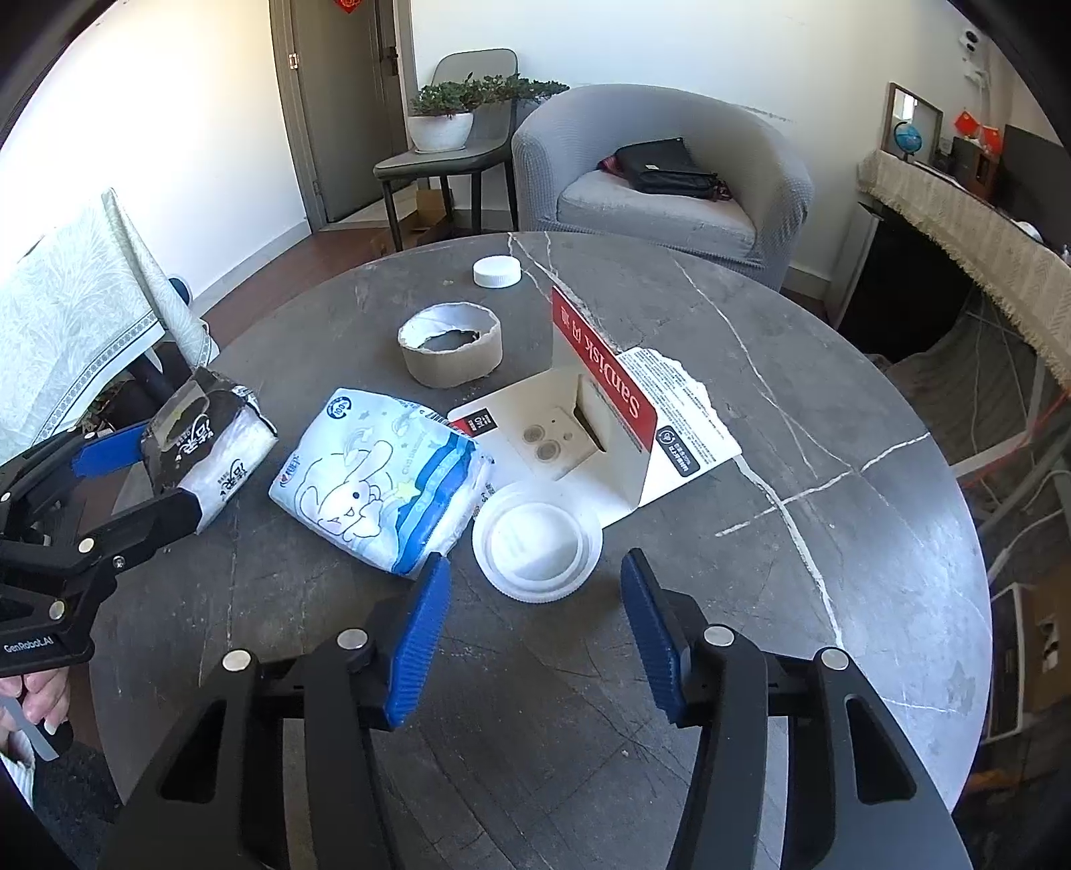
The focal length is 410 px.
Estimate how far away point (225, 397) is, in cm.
12.4
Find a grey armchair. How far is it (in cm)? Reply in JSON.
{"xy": [749, 233], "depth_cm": 75.7}
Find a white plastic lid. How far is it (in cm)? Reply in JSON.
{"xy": [537, 545], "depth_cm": 13.3}
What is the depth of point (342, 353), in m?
0.209
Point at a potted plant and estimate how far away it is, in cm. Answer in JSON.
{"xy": [440, 110], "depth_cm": 87.5}
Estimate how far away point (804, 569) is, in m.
0.124
